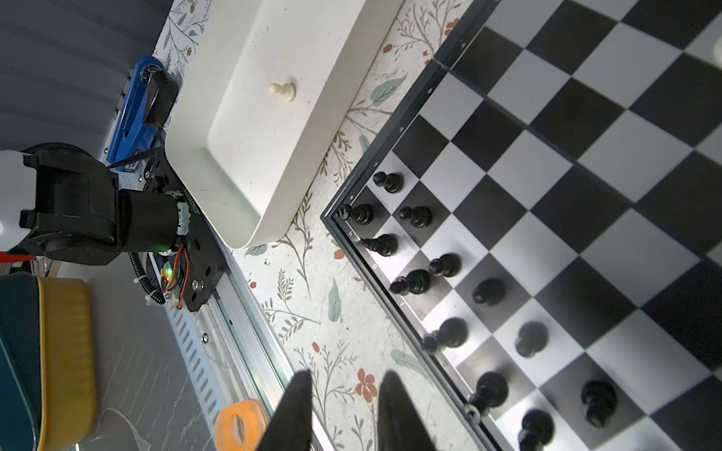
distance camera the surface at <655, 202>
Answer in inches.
Depth: 5.7 inches.
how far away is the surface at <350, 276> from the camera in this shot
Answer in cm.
25.7 centimetres.
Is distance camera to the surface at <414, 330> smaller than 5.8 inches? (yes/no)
No
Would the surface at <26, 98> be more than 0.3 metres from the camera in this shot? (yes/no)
Yes
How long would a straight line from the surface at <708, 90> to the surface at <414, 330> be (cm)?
That's roughly 16.5 centimetres.
